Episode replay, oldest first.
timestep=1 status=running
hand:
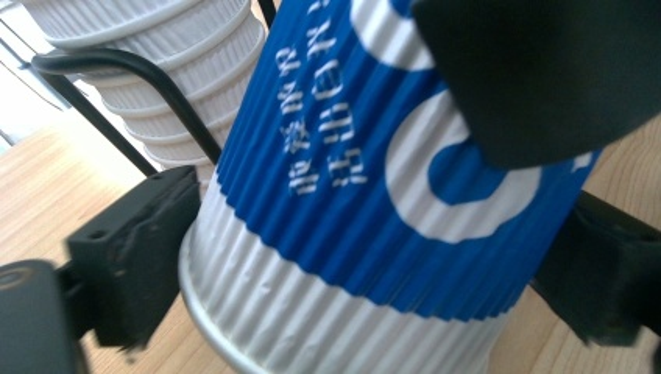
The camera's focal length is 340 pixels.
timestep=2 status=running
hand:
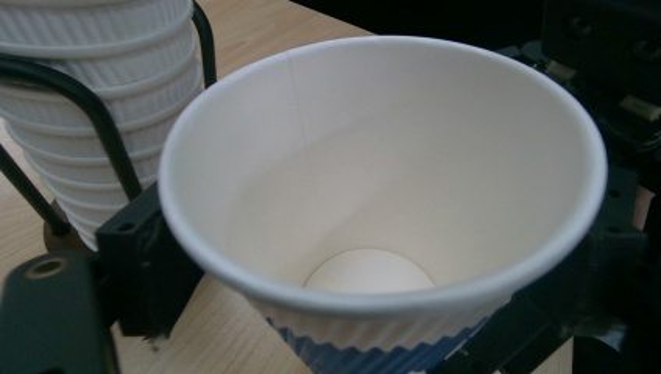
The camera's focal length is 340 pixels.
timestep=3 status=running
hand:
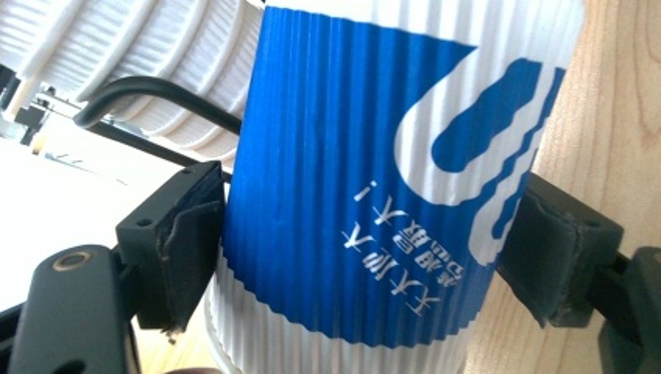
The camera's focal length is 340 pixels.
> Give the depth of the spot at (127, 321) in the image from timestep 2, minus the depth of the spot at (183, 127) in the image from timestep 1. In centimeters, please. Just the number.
-6.9
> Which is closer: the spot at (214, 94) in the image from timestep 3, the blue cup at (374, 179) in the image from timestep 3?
blue cup at (374, 179) in the image from timestep 3
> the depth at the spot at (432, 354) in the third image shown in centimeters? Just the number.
7.0
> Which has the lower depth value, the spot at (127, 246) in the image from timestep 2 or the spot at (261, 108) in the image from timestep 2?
spot at (127, 246) in the image from timestep 2
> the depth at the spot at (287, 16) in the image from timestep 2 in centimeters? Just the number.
47.1
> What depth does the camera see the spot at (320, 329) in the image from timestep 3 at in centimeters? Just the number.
6.7
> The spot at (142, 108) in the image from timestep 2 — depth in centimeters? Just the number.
12.4
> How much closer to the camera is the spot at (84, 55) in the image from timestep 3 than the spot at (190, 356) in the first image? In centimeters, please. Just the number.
6.1
